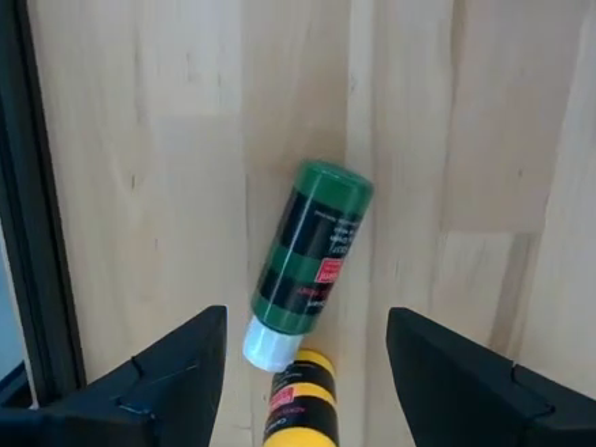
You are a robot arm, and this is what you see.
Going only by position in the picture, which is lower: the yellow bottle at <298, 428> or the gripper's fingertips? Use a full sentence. In the picture, the yellow bottle at <298, 428> appears lower than the gripper's fingertips.
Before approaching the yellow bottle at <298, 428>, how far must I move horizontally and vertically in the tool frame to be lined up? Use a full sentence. Aligning the claw with the yellow bottle at <298, 428> in the gripper frame takes 0.3 cm right and 7.6 cm down.
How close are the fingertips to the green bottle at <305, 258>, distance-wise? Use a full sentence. The gap between the jaw tips and the green bottle at <305, 258> is about 8.2 cm.
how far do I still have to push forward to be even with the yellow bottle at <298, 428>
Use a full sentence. In the pointing direction, the distance still to close between the jaws and the yellow bottle at <298, 428> is 4.9 cm.
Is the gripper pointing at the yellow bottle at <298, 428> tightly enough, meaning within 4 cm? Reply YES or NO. NO.
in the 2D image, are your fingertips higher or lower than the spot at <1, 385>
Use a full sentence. The fingertips are higher in the 2D image.
